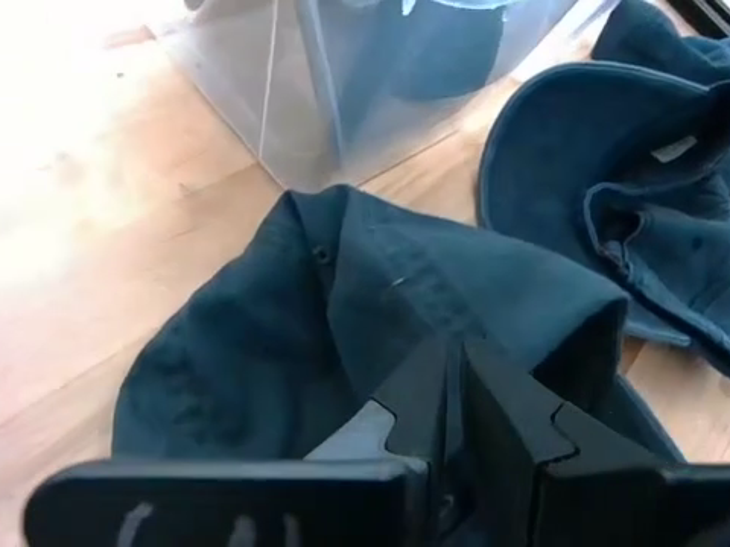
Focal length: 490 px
> How far into the scene is the spot at pixel <706, 60>, counting from the camera?
~378 mm.
> The spot at pixel <536, 432> or the spot at pixel <589, 318>, which one's closer?
The spot at pixel <536, 432>.
> In the actual world, the spot at pixel <196, 173> is how far from the spot at pixel <697, 167>?
~326 mm.
> What depth does the camera see the spot at pixel <196, 173> at?
~250 mm.
> Is the spot at pixel <665, 403> nearer the camera than the spot at pixel <580, 363> is?
No.
> From where this photo was taken, how far away is the spot at pixel <697, 167>?
~324 mm.
